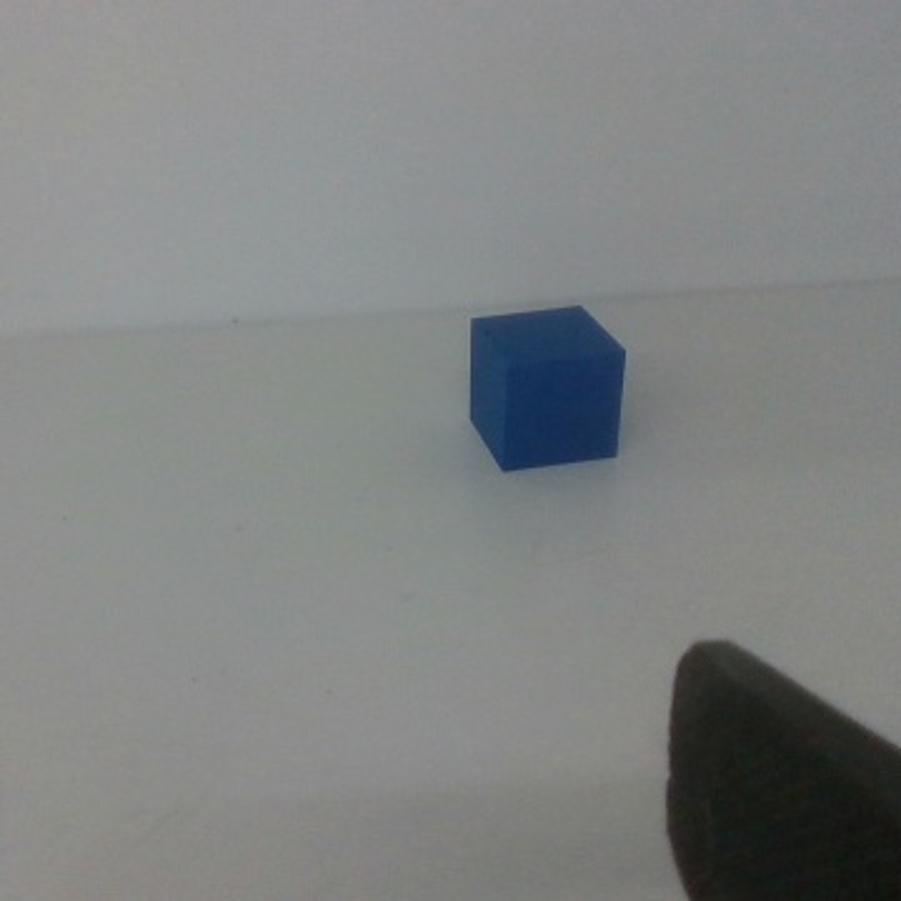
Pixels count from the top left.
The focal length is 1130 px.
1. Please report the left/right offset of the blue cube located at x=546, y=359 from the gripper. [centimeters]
Right 9.7 cm
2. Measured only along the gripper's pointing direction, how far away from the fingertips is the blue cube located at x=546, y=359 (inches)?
13.5 in
